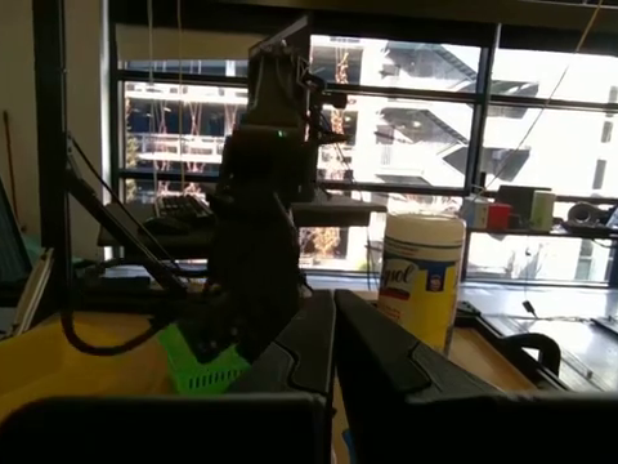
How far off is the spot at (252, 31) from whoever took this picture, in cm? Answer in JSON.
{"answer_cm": 323.4}
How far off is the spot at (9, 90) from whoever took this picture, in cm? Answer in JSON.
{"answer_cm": 293.3}
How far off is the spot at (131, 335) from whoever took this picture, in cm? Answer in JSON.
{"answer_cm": 61.7}
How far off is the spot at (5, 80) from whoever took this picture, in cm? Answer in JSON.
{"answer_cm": 291.6}
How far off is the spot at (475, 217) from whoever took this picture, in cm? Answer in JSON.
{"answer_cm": 224.4}
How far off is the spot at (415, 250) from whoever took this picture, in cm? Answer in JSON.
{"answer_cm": 53.3}
